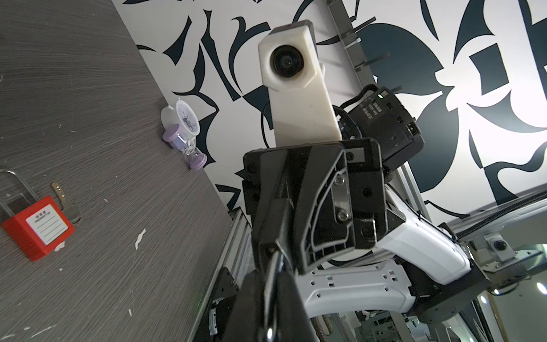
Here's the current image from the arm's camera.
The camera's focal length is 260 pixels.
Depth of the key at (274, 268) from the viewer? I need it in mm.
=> 100 millimetres
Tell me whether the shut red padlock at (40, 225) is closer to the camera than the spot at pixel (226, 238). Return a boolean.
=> true
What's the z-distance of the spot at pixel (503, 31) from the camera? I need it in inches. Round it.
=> 22 inches
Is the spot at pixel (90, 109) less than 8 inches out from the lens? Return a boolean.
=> false
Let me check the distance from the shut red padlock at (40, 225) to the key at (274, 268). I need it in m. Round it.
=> 0.28 metres
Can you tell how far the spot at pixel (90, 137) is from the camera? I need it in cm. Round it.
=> 36 centimetres
